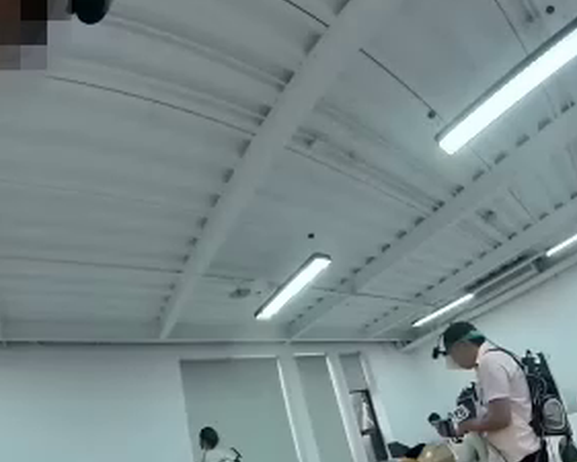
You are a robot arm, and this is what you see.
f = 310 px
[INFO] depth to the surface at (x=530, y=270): 4.0 meters
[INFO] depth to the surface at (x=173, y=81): 1.6 meters
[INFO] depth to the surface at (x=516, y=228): 3.5 meters
